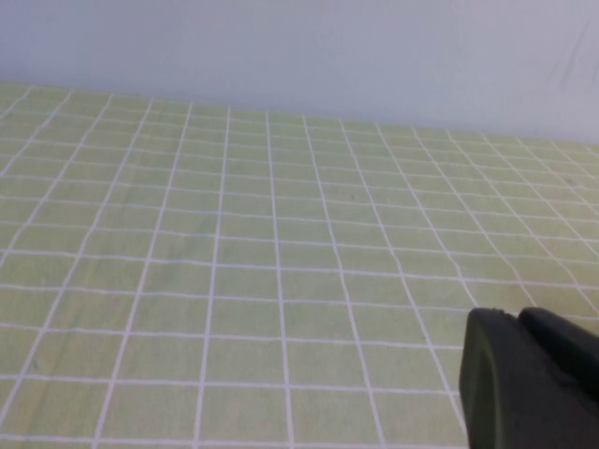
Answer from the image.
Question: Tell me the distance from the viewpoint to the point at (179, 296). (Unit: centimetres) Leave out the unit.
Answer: 43

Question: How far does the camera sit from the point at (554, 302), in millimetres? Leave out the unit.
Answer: 463

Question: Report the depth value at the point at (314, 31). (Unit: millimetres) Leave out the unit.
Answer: 748

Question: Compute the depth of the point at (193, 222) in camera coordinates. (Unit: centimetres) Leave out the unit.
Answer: 53

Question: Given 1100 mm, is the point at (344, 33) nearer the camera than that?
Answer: yes

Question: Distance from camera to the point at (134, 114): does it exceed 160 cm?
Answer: no

